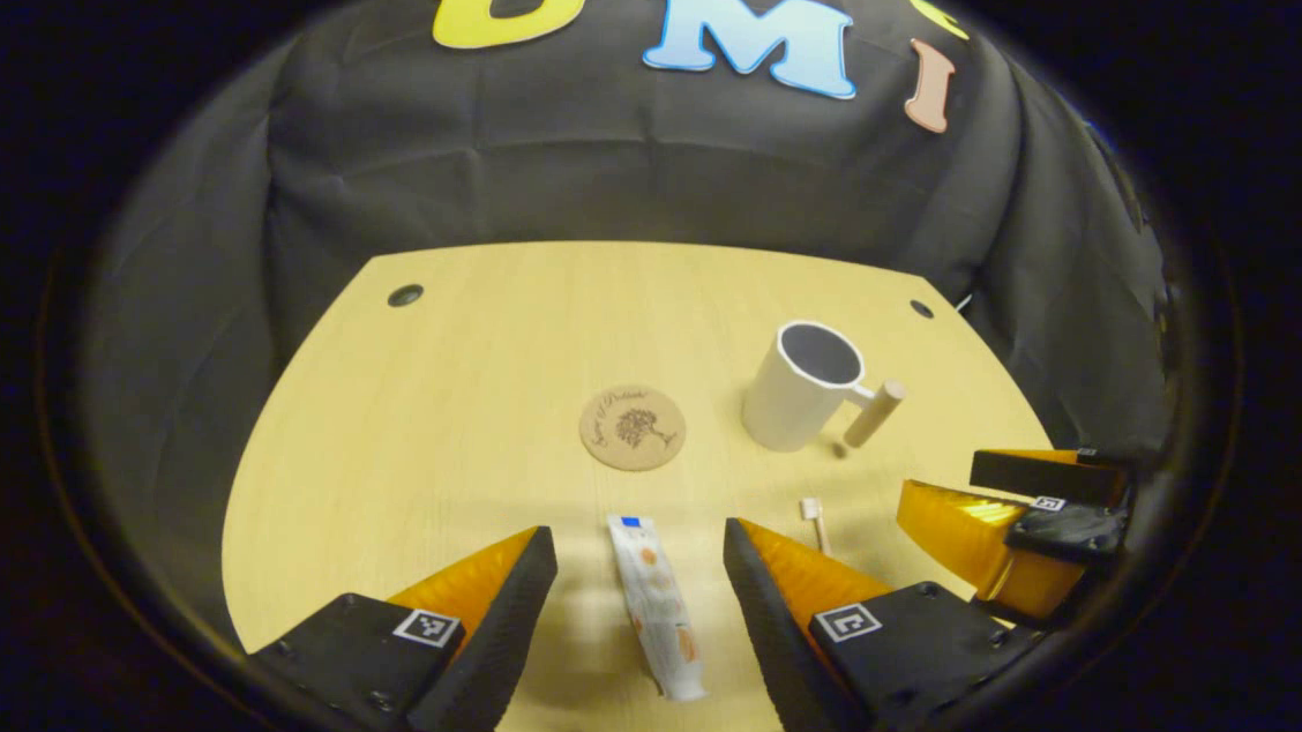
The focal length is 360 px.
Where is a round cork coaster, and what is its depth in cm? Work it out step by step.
Location: (630, 430)
Edges: (580, 428), (685, 428)
Size in the image = 685 - 580 = 105 px
True size ~ 10.0 cm
Depth = focal length * true size / size in the image = 360 * 10.0 / 105 = 34.3 cm
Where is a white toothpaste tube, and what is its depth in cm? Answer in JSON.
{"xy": [656, 603], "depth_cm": 21.3}
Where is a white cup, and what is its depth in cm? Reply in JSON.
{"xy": [790, 378], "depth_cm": 27.0}
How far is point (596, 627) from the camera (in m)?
0.206
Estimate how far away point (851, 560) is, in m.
0.248
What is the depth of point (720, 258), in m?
0.614
